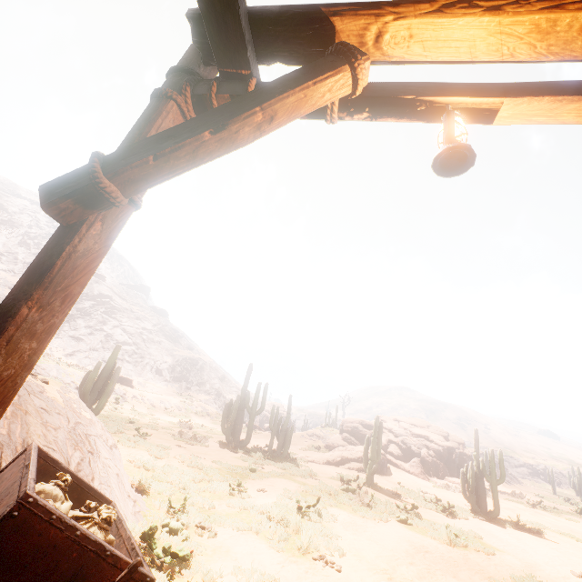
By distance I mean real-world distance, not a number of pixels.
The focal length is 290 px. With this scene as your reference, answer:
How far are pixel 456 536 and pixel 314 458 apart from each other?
493 inches

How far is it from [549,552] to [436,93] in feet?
50.8

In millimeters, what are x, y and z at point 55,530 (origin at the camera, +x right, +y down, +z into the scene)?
(-1346, 1372, 1666)

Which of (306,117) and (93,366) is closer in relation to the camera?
(306,117)

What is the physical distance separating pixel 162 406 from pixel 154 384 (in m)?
15.3

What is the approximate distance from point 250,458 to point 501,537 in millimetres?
11008

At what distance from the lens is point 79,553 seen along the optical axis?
5.61 feet

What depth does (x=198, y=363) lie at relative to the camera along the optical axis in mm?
52219

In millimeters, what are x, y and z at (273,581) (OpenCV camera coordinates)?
(-290, 4750, 4758)

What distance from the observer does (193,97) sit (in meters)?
2.24

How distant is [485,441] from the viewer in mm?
64500

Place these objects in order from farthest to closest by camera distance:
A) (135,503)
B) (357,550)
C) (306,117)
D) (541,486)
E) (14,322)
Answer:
(541,486) → (357,550) → (135,503) → (306,117) → (14,322)

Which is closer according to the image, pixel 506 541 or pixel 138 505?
pixel 138 505

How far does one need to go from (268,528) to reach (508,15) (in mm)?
9107

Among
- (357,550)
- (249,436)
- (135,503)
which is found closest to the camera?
(135,503)

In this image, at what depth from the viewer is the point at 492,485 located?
14055 mm

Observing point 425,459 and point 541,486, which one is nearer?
point 425,459

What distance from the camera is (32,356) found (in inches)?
62.8

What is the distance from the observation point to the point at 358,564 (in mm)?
6148

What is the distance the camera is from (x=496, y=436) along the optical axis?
69000mm

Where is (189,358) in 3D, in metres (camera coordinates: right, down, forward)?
(-17.96, 12.00, 51.53)

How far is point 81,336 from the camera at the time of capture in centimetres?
4172

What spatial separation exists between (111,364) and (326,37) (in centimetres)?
1872
